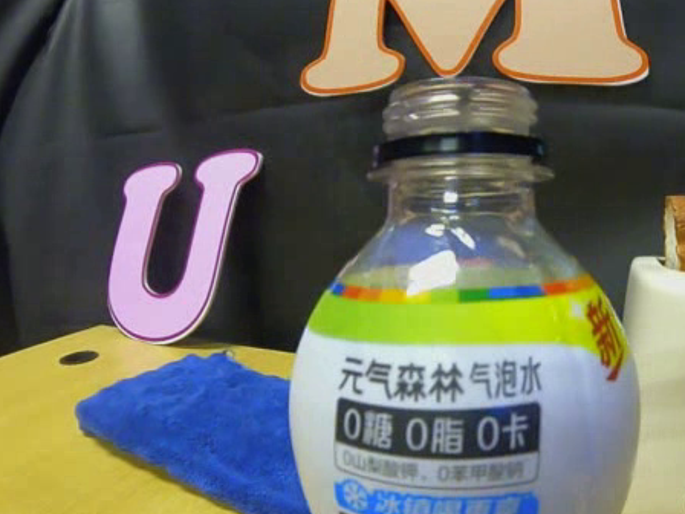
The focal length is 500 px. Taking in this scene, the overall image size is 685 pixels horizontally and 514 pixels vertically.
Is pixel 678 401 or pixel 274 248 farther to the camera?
pixel 274 248

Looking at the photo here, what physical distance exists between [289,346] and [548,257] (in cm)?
59.6

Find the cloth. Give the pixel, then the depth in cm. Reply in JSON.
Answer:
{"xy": [196, 433], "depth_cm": 31.8}

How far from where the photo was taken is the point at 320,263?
603mm

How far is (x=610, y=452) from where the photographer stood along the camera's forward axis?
6.5 centimetres

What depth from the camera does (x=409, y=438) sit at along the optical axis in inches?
2.60

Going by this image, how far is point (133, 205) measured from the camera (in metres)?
0.74

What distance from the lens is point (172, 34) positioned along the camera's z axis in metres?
0.72

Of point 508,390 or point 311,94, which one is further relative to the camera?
point 311,94

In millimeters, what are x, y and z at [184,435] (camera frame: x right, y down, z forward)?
(-119, 133, 316)

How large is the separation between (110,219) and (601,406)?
0.87 m

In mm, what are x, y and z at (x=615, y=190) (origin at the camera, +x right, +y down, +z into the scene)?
(253, -83, 417)

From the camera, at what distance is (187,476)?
0.28 m

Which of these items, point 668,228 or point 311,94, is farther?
point 311,94

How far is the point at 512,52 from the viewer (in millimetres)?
458

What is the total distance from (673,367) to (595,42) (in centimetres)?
39.7

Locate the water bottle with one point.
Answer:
(465, 433)

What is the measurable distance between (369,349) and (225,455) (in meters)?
0.27

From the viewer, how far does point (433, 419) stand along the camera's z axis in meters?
0.07
